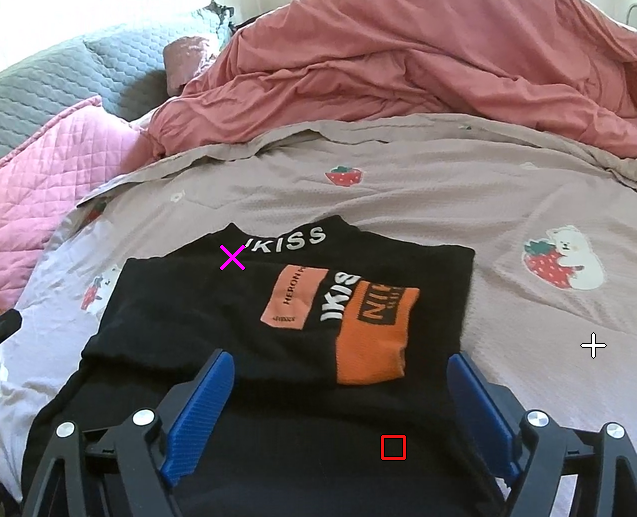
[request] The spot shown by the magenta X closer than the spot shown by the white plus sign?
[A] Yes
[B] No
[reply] B
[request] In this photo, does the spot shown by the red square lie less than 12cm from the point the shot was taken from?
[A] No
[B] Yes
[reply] A
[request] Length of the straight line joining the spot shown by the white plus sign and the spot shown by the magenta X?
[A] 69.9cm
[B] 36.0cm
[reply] B
